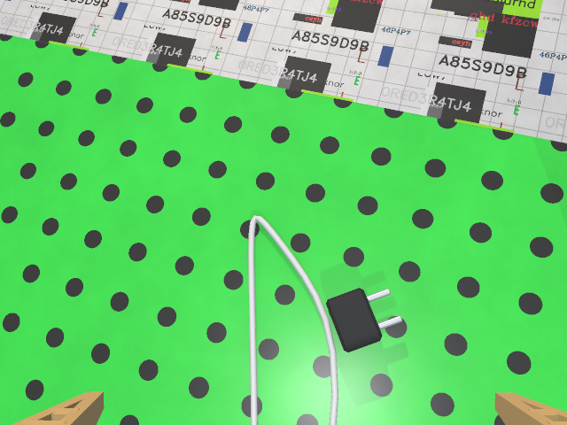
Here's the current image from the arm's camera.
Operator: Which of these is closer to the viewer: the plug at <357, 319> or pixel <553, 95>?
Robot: The plug at <357, 319>.
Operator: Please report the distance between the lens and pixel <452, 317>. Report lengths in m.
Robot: 0.382 meters.
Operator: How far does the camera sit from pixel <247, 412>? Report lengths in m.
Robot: 0.380 meters.
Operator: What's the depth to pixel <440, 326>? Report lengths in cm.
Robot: 38.1 centimeters.
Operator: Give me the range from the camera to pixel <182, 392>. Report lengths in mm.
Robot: 389 millimeters.
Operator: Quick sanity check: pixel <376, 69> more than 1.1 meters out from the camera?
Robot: Yes.
